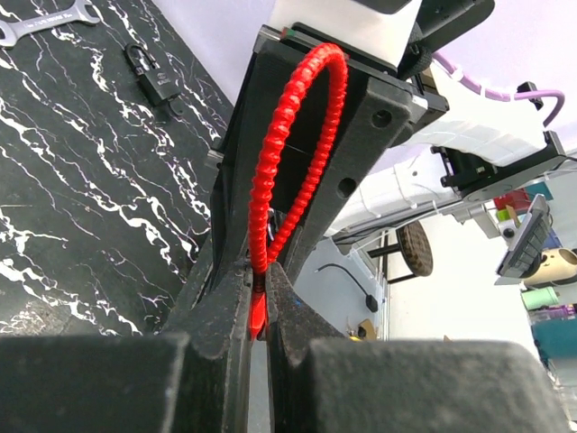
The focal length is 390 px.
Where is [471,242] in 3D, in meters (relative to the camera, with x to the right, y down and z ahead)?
(1.301, 0.184, 2.857)

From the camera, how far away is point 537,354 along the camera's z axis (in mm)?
2301

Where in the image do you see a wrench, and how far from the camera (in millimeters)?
(43, 22), 472 millimeters

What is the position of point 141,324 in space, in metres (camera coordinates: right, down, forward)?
(-0.176, 0.129, 0.455)

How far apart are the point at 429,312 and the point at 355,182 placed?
268.8 cm

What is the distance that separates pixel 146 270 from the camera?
48.6cm

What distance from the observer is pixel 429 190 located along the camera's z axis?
0.52m

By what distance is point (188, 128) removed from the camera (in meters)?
0.65

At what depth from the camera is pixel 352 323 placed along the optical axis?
90.0 cm

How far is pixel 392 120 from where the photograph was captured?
6.25 inches

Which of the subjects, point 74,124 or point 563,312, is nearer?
point 74,124

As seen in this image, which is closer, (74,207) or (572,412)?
(74,207)

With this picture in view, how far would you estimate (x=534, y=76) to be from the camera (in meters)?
0.69

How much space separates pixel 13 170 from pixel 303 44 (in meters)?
0.38

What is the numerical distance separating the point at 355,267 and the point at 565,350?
2.01 meters

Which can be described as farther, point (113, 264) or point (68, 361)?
point (113, 264)

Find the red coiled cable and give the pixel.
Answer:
(293, 153)

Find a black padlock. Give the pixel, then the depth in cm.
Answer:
(152, 81), 57.7 cm

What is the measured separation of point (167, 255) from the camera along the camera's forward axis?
52.2cm

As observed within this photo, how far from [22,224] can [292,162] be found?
336 millimetres
